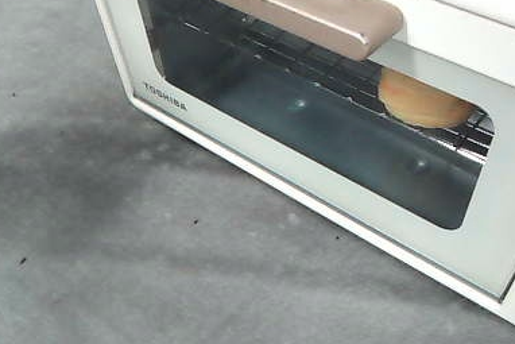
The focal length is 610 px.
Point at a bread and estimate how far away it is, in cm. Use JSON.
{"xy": [410, 100], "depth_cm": 31.4}
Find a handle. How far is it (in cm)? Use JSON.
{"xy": [349, 26], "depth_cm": 23.0}
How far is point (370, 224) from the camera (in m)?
0.368
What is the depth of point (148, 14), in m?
0.383
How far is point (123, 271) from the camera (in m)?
0.409
